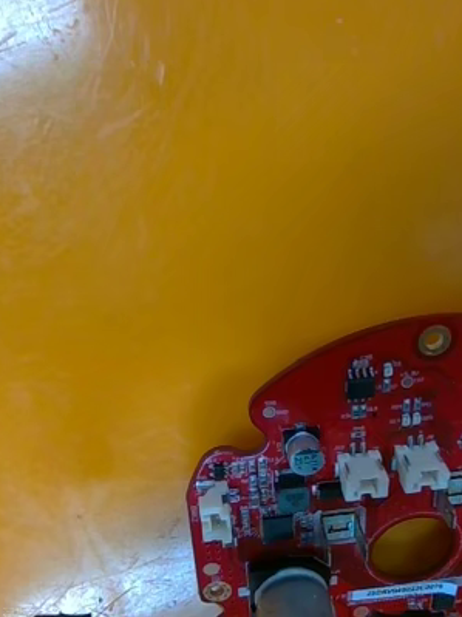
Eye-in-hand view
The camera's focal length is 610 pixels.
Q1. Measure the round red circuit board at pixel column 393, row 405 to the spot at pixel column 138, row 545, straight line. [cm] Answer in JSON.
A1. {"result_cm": 6.2}

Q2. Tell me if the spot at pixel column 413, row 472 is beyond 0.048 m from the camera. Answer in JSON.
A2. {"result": true}

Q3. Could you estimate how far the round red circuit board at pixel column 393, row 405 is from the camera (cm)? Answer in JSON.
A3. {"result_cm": 10.9}

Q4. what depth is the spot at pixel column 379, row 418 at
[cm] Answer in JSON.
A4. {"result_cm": 11.0}

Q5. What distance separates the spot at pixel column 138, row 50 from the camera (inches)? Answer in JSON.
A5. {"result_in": 4.1}

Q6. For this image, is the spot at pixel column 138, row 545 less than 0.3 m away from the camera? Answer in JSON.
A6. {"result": true}

